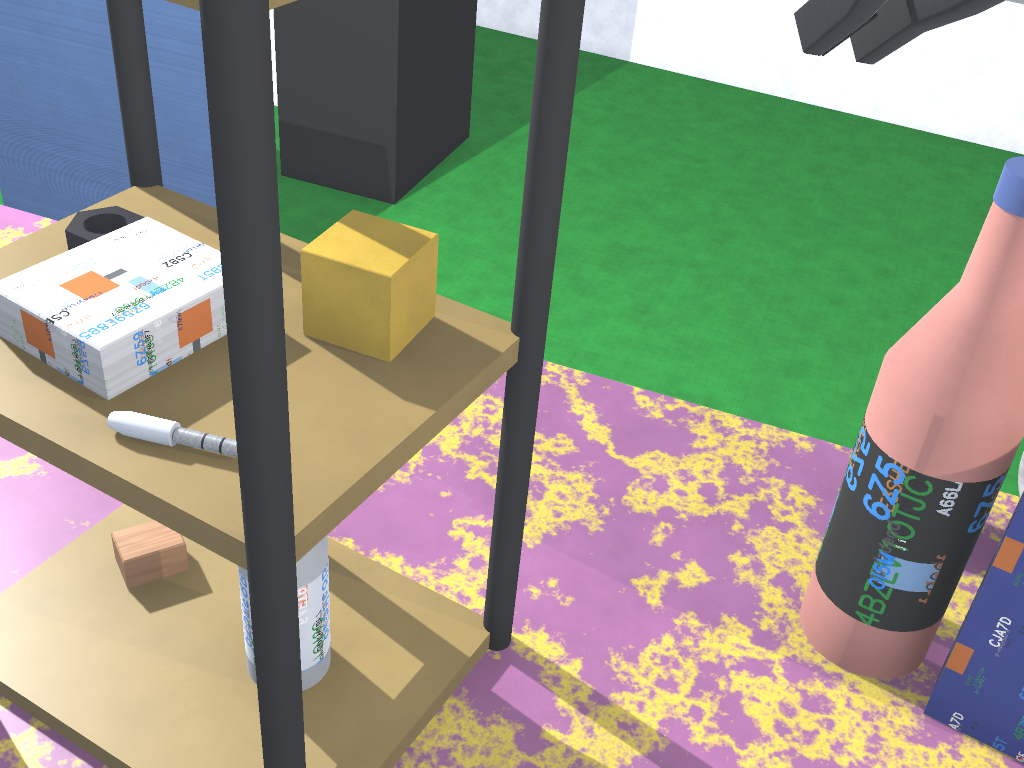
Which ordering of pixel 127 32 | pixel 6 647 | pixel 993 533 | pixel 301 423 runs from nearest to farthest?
1. pixel 301 423
2. pixel 127 32
3. pixel 6 647
4. pixel 993 533

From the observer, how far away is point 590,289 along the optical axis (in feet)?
8.460

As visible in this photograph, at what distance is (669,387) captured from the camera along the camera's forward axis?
7.508 feet

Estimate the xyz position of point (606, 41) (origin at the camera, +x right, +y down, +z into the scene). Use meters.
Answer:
(0.323, -1.171, 3.823)

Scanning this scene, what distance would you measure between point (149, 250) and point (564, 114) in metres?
0.196

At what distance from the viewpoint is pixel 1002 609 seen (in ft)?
1.858

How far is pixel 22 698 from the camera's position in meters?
0.575

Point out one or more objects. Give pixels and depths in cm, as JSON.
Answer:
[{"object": "block", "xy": [149, 553], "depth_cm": 63.0}, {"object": "box", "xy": [117, 306], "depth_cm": 46.3}]

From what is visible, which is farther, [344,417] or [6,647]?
[6,647]

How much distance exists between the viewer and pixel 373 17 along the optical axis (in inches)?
101.58

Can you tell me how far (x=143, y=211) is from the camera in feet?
1.909

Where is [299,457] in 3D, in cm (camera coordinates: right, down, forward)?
(-8.2, 2.9, 43.4)

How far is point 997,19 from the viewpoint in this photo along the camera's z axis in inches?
128.90

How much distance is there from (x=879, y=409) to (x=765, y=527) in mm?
190

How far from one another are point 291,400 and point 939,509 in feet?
1.085

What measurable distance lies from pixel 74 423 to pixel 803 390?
79.99 inches

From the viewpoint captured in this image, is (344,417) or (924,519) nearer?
(344,417)

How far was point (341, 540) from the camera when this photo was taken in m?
0.701
